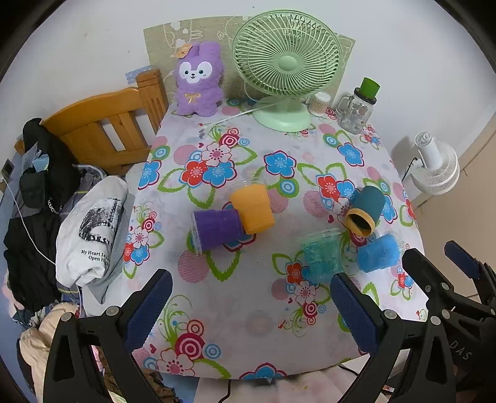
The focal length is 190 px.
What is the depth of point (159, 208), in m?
0.358
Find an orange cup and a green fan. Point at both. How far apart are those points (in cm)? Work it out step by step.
Orange cup: at (250, 199), depth ≈ 30.6 cm
Green fan: at (286, 53), depth ≈ 24.4 cm
Gap across the image ≈ 27.1 cm
Depth gap = 30.6 - 24.4 = 6.2 cm
Total distance = √(gap across the image² + depth gap²) = √(27.1² + 6.2²) = 27.8 cm
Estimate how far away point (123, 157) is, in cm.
67.0
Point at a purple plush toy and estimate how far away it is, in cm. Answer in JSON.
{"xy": [198, 72], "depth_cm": 37.4}
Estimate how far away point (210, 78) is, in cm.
39.3
